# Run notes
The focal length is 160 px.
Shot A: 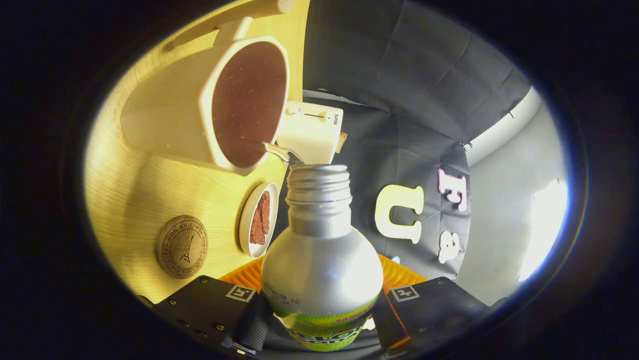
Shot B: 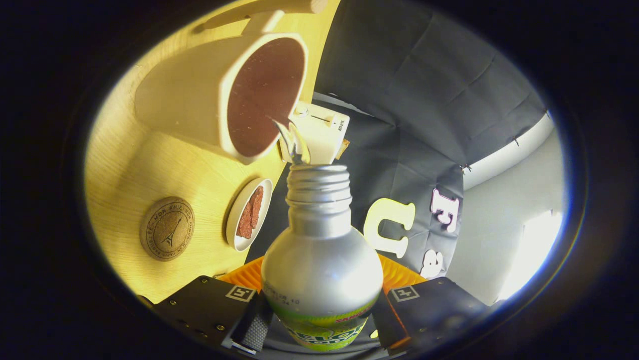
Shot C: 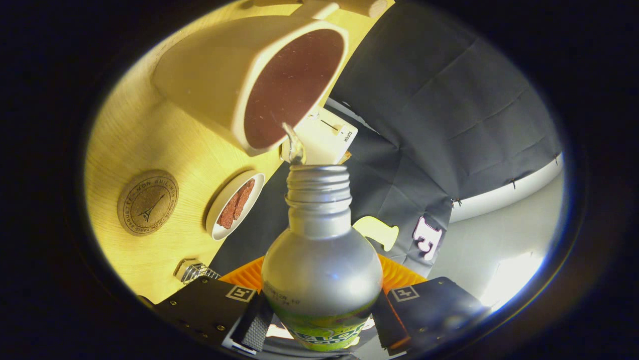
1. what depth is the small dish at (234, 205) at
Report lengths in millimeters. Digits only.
332
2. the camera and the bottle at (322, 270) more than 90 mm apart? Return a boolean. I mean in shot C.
false
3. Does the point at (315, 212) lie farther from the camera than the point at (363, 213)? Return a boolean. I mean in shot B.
false
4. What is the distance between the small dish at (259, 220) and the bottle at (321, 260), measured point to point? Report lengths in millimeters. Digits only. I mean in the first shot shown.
312
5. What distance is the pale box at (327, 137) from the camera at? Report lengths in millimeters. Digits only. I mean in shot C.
363
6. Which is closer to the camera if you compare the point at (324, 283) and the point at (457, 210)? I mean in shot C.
point at (324, 283)
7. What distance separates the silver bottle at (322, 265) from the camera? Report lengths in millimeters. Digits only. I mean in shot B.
64
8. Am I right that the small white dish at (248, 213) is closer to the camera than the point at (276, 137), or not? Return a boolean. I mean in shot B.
false
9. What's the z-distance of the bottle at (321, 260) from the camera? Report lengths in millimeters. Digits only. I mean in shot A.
65
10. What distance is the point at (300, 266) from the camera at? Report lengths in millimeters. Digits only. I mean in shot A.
65
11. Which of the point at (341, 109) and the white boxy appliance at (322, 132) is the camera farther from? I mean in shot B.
point at (341, 109)
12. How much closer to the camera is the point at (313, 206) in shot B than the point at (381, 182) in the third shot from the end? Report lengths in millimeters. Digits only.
690
